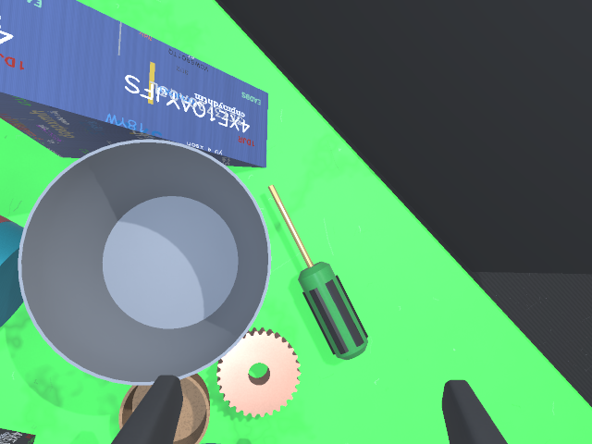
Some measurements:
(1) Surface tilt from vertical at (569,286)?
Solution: Around 90°
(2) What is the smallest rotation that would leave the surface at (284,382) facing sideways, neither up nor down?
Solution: Around 90°
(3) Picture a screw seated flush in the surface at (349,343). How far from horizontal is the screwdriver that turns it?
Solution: Around 83°
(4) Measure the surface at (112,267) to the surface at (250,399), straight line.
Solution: Around 3.7 in
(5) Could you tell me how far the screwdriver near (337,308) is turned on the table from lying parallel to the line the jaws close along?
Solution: Around 63°
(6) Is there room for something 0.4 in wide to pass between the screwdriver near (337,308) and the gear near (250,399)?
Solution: Yep
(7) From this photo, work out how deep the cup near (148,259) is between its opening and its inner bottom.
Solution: Around 2.7 in
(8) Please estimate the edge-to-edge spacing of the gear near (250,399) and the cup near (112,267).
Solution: Around 0.5 in
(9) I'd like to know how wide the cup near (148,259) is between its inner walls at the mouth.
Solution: Around 3.5 in
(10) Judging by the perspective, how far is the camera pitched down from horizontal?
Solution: Around 81°
